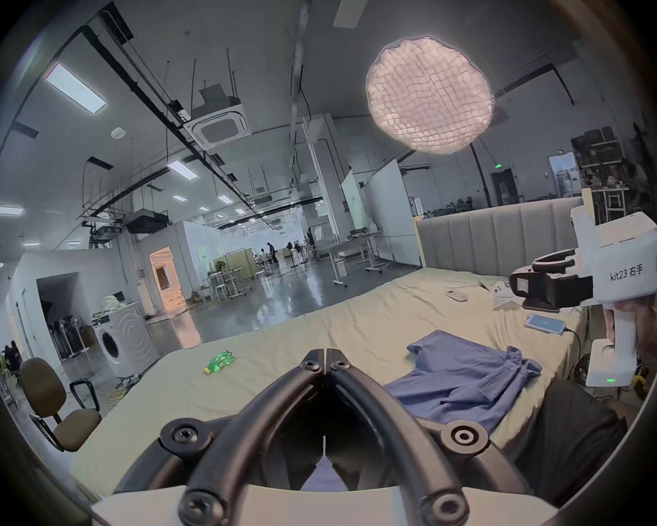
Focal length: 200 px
Of the pair pixel column 461, row 120 and pixel column 217, row 332, the one farther out is pixel column 217, row 332.
Of the pair pixel column 439, row 260 and pixel column 170, row 197, the one farther out is pixel column 170, row 197.
Of the pair pixel column 395, row 223 and pixel column 442, row 142, the one farther out is pixel column 395, row 223.
The range from the camera to pixel column 194, row 133 is 8ft.
